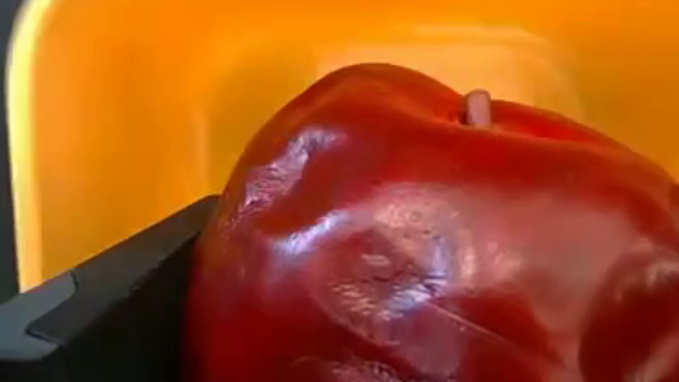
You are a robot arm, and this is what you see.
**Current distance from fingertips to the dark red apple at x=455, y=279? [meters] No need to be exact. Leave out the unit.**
0.05

